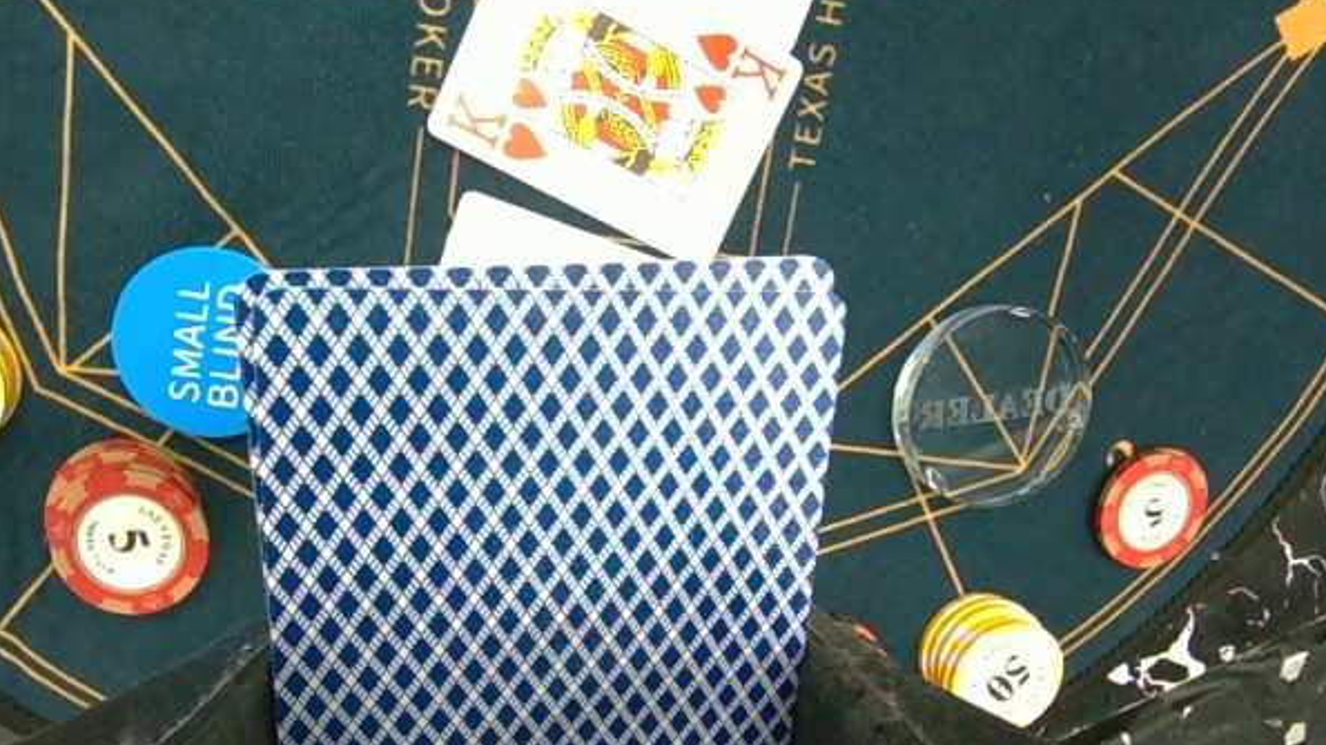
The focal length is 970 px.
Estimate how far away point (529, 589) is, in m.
0.108
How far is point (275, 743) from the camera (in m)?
0.110
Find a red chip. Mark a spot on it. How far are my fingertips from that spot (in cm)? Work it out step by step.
Where the fingertips would meet: at (551, 594), depth ≈ 14.9 cm
Red chip: at (1151, 509), depth ≈ 31.8 cm
Forward = object depth - fingertip depth = 31.8 - 14.9 = 16.9 cm
Right of the fingertips ≈ 19.7 cm
Down from the fingertips ≈ -0.8 cm
Straight-line distance = √(forward² + right² + down²) = √(16.9² + 19.7² + (-0.8)²) = 26.0 cm
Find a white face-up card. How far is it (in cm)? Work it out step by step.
Position in the image: (607, 97)
Edges: (470, 22), (759, 162)
Span in the image = √((759 - 470)² + (162 - 22)²) = 321 px
Physical span ≈ 8.7 cm
Distance = focal length × physical span / span in the image = 970 × 8.7 / 321 = 26.3 cm
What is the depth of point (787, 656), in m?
0.117
